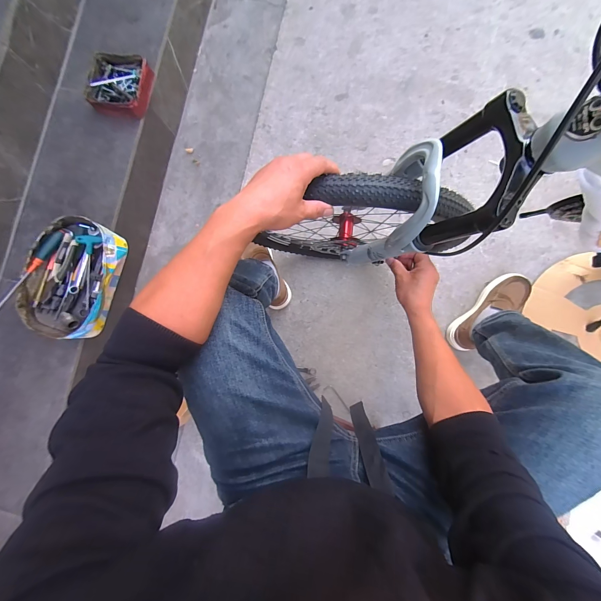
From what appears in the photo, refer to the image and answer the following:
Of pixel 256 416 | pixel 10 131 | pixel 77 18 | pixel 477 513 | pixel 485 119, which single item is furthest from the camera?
pixel 77 18

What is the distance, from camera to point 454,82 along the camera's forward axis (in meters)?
0.91

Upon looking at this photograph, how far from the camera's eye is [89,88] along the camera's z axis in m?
0.78

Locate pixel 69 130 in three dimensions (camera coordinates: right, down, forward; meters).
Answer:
(-0.653, -0.481, 0.800)

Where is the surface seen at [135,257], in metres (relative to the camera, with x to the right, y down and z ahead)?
(-0.524, -0.136, 0.898)

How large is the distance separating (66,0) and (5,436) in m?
1.21

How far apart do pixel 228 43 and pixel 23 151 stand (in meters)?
0.71

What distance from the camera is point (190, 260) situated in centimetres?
32.4

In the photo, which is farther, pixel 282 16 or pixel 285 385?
pixel 282 16

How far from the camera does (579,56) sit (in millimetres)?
863

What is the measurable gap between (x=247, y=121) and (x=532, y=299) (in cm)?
104.2

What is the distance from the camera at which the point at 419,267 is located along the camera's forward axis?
54.8cm

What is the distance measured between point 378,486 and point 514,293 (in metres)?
0.68

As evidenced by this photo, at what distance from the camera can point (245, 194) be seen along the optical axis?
0.34 m

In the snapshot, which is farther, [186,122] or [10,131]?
[186,122]

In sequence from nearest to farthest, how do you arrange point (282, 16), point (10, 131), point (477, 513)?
point (477, 513), point (10, 131), point (282, 16)

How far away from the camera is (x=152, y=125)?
836 millimetres

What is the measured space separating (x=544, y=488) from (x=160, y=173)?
3.791 feet

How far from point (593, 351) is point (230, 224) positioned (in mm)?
1101

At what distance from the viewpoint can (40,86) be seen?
0.77m

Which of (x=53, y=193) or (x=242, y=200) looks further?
(x=53, y=193)

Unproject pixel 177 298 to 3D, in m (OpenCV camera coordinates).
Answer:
(-0.139, -0.002, 0.320)

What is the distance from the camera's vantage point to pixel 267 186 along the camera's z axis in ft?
1.14
